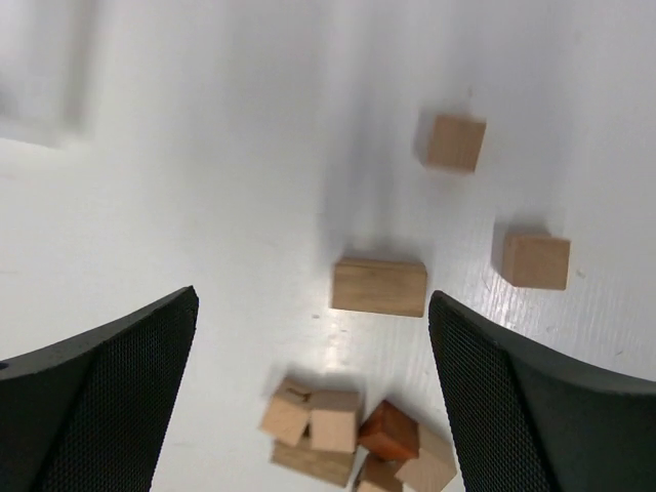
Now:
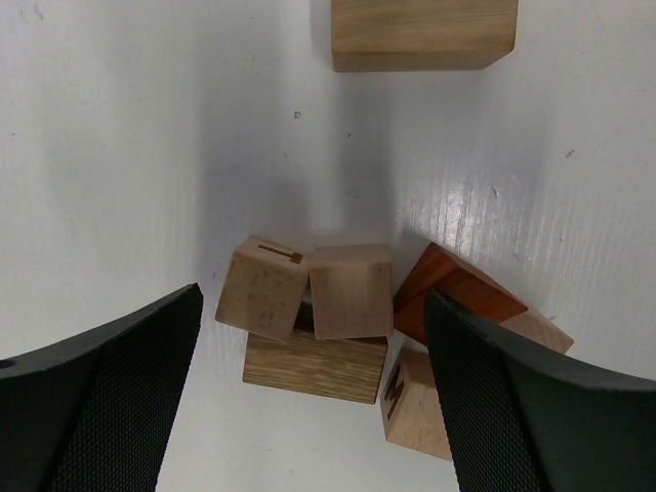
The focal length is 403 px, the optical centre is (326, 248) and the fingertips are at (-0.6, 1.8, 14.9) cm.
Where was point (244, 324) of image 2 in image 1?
[274, 433]
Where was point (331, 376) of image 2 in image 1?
[320, 467]
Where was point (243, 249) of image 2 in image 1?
[279, 392]
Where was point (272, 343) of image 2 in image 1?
[288, 443]
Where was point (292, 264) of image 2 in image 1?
[304, 402]
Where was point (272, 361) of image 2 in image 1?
[287, 452]
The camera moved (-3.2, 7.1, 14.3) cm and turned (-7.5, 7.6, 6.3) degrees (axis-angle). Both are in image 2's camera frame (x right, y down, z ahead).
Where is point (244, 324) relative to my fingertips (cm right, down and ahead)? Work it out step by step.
Same point in image 1: (274, 433)
Lens distortion: small
Without the rotation = (274, 433) rotated by (7.5, -7.6, -6.3) degrees = (240, 383)
Shift in y = 383 - 324 = 59 px
Pixels from centre = 383 - 248 = 135 px
Depth = (focal length * move down - pixels from centre * move ahead) / shift = (403 * 7.1 - 135 * 14.3) / 59 = (2861.3 - 1930.5) / 59 = 930.8 / 59 = 15.8 cm
Right of the camera = (x - centre x) * depth / focal length = (244 - 326) * 15.8 / 403 = -3.2 cm
Down from the camera = (y - centre y) * depth / focal length = (324 - 248) * 15.8 / 403 = 3.0 cm
From the fingertips = (right, down, depth) - fingertips = (-3.2, 3.0, 15.8) - (-0.6, 1.8, 14.9) = (-2.6, 1.2, 0.9) cm
Would closing now pinch that exact spot? maybe
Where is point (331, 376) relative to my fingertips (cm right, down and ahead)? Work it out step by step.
Same point in image 1: (320, 467)
Lens distortion: small
Without the rotation = (320, 467) rotated by (7.5, -7.6, -6.3) degrees = (288, 406)
Shift in x = 288 - 331 = -43 px
Pixels from centre = 288 - 326 = -38 px
Depth = (focal length * move right - pixels from centre * move ahead) / shift = (403 * (-3.2) - (-38) * 14.3) / (-43) = (-1289.6 - (-543.4)) / (-43) = -746.2 / (-43) = 17.4 cm
Right of the camera = (x - centre x) * depth / focal length = (331 - 326) * 17.4 / 403 = 0.2 cm
Down from the camera = (y - centre y) * depth / focal length = (376 - 248) * 17.4 / 403 = 5.5 cm
From the fingertips = (right, down, depth) - fingertips = (0.2, 5.5, 17.4) - (-0.6, 1.8, 14.9) = (0.8, 3.7, 2.5) cm
Would closing now pinch that exact spot? no
